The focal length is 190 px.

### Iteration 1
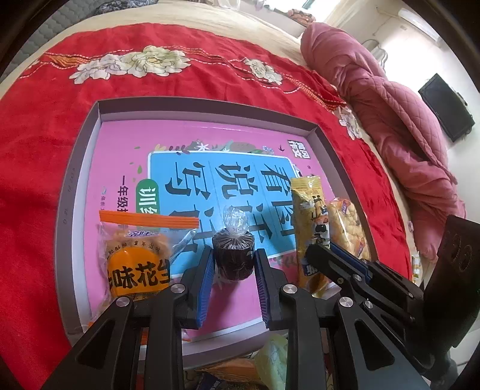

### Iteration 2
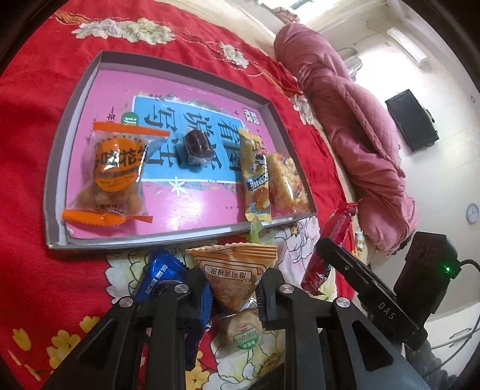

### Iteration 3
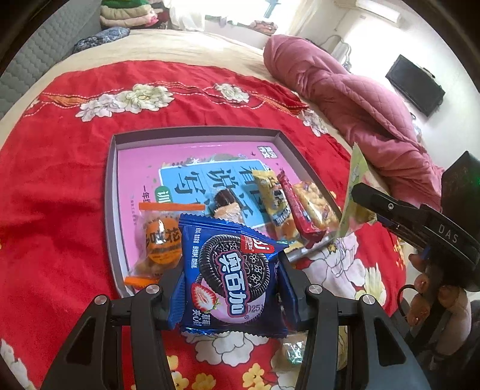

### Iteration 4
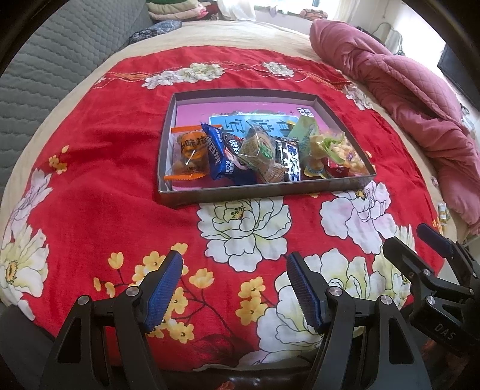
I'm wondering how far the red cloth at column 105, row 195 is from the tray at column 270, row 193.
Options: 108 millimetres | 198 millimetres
198 millimetres
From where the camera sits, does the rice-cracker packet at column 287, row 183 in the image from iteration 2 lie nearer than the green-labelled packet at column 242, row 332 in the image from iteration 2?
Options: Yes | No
No
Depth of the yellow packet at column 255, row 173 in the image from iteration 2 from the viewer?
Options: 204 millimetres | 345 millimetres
204 millimetres
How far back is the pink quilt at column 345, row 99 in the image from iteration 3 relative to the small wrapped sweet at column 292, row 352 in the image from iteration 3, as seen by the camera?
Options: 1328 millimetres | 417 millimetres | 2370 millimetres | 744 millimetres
417 millimetres
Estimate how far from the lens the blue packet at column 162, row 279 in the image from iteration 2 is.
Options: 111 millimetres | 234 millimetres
111 millimetres
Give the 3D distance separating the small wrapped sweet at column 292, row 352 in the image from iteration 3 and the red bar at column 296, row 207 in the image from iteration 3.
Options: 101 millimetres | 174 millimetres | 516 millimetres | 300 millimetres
174 millimetres
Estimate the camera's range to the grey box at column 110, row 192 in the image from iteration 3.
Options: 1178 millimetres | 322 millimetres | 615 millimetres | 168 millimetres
168 millimetres
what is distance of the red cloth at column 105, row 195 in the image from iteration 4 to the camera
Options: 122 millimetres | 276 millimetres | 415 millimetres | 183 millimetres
183 millimetres
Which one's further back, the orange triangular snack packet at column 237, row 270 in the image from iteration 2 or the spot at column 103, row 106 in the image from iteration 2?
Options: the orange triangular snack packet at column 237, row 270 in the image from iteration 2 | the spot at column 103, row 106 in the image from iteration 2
the spot at column 103, row 106 in the image from iteration 2
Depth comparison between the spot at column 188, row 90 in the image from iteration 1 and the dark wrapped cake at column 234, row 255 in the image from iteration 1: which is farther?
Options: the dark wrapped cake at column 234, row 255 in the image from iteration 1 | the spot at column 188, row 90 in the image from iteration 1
the spot at column 188, row 90 in the image from iteration 1
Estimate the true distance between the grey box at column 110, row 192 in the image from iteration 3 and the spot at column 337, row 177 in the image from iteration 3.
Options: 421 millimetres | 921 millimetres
421 millimetres
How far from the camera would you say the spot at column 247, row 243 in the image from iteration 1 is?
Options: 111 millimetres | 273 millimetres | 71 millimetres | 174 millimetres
111 millimetres
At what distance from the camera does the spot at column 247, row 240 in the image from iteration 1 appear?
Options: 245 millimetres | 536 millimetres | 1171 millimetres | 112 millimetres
112 millimetres
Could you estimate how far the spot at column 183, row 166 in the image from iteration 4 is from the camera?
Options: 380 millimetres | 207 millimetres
207 millimetres
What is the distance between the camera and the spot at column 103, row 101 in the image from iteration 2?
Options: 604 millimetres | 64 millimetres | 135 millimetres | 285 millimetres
135 millimetres
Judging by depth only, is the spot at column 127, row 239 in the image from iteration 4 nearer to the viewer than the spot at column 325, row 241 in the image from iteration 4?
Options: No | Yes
Yes
